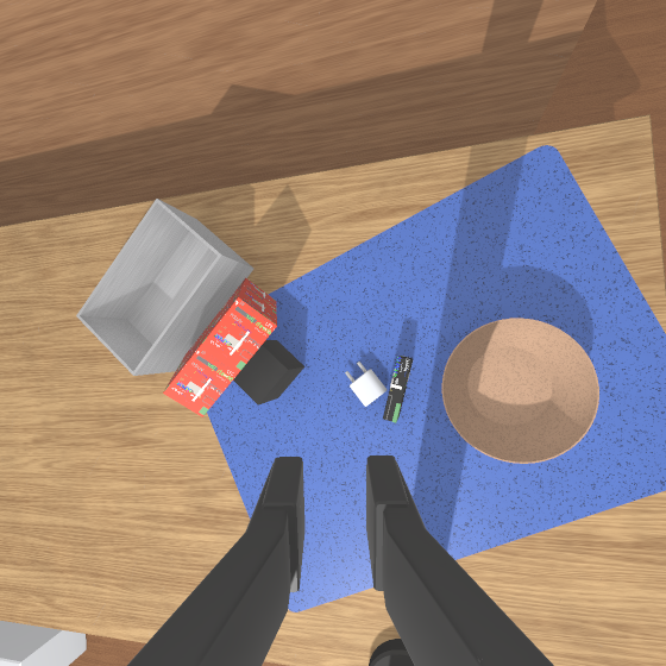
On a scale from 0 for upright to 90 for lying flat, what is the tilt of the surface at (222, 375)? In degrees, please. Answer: 60 deg
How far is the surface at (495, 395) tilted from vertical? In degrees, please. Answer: 90 deg
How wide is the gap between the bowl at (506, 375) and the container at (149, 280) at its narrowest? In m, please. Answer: 0.27 m
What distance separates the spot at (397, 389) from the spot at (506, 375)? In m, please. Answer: 0.12 m
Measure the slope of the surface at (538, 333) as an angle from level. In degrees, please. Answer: 59 deg
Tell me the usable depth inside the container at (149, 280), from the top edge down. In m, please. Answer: 0.08 m
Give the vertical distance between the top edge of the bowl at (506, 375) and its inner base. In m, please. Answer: 0.04 m
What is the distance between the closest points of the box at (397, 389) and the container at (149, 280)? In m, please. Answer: 0.22 m
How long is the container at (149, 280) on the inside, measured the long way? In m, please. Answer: 0.17 m
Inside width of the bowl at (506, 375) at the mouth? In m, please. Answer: 0.14 m
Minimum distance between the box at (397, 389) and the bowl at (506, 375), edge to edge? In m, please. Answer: 0.04 m
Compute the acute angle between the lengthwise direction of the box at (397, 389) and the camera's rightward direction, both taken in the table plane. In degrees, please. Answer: 76 deg
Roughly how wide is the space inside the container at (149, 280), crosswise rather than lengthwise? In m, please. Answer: 0.11 m
